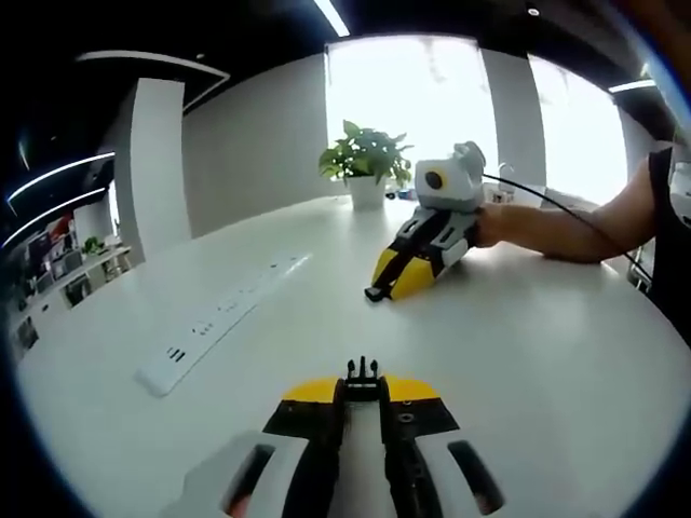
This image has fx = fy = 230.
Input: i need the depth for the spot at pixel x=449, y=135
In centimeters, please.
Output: 186 cm.
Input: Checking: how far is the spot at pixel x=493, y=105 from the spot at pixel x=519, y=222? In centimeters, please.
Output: 237 cm.
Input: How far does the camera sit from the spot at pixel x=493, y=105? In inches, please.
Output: 61 in.
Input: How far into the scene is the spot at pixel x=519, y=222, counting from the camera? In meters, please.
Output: 0.26 m.
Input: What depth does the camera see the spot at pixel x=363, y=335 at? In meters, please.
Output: 0.17 m.
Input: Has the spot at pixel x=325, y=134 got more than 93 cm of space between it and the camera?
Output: Yes.
